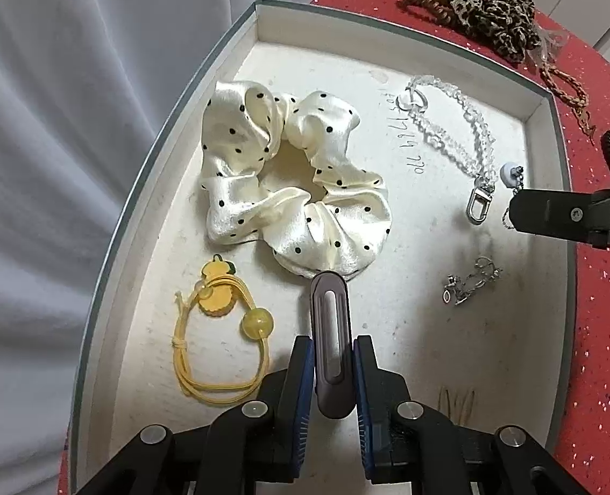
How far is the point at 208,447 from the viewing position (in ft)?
0.203

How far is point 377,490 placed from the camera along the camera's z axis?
12.2 centimetres

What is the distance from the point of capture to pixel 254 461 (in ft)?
0.208

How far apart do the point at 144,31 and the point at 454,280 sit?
403mm

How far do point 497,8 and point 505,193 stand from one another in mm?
191

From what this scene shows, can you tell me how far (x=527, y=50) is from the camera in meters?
0.210

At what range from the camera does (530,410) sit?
0.125m

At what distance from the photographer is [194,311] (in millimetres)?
144

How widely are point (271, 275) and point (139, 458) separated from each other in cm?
10.2

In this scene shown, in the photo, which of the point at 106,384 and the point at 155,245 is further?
the point at 155,245

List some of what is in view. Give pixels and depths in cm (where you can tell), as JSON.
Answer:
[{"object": "mauve oval hair clip", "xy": [330, 345], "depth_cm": 12.5}, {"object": "yellow hair tie", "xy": [218, 340]}, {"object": "white tray", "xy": [541, 120], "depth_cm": 17.2}, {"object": "cream dotted scrunchie", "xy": [288, 184], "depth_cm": 14.8}, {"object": "clear bead bracelet", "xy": [449, 125]}, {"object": "small silver earring", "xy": [471, 286], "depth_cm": 15.2}]

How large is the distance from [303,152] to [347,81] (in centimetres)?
7.8

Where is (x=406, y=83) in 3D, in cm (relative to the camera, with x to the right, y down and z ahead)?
(6.4, -10.8, 19.0)

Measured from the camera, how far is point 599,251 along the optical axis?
16.7 centimetres

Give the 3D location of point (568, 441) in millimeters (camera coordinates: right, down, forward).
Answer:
(160, 120, 129)

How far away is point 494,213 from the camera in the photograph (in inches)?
6.52

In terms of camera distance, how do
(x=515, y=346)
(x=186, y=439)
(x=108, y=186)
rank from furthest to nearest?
(x=108, y=186)
(x=515, y=346)
(x=186, y=439)

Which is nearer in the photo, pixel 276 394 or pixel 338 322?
pixel 276 394
